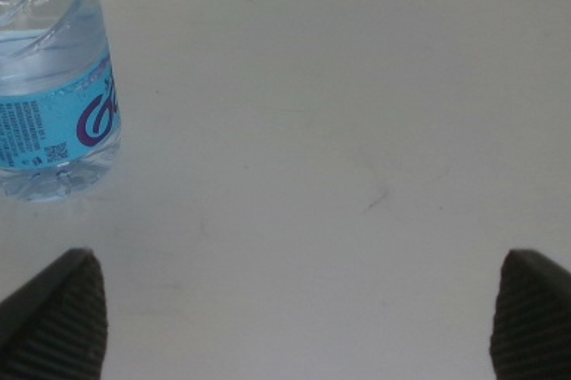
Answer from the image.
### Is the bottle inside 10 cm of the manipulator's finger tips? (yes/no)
No

